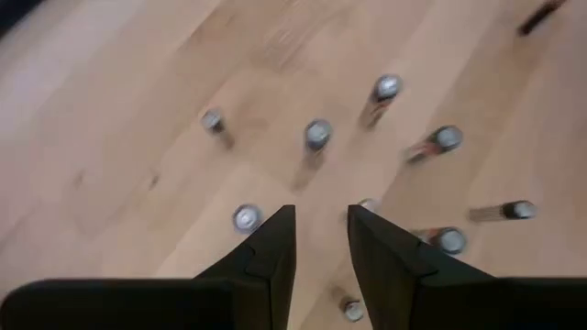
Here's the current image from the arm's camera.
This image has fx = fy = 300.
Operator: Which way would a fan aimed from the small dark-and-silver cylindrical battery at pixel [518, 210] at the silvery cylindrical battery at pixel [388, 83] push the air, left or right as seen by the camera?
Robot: Left.
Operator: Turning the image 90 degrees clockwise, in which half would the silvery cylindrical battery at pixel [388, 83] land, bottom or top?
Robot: Bottom.
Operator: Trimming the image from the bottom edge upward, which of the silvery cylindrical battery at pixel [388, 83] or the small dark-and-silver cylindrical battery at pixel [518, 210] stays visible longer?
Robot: The silvery cylindrical battery.
